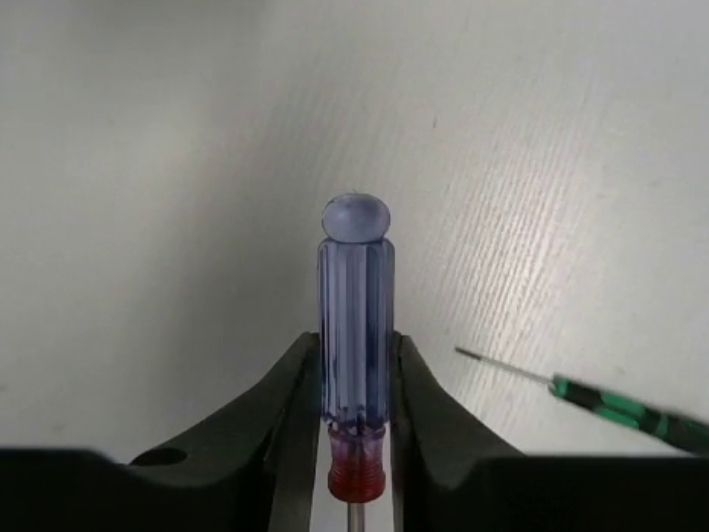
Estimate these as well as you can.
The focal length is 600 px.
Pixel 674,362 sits 28 cm from the camera.
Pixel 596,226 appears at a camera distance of 28 cm.
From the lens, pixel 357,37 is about 29 cm away.
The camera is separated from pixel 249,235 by 29 cm.
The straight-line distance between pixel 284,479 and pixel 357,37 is 25 cm.
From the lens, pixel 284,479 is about 7 cm away.
